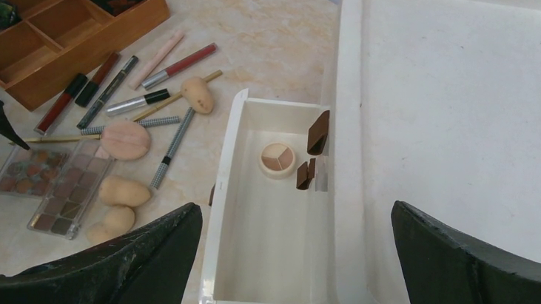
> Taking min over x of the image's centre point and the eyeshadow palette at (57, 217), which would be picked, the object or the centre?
the object
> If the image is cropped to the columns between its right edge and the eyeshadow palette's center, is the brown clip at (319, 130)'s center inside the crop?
yes
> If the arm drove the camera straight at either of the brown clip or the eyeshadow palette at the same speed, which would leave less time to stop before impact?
the brown clip
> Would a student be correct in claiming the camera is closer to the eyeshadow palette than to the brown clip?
no
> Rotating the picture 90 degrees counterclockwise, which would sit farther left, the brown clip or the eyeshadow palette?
the brown clip
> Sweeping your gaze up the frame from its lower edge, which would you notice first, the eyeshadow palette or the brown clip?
the eyeshadow palette
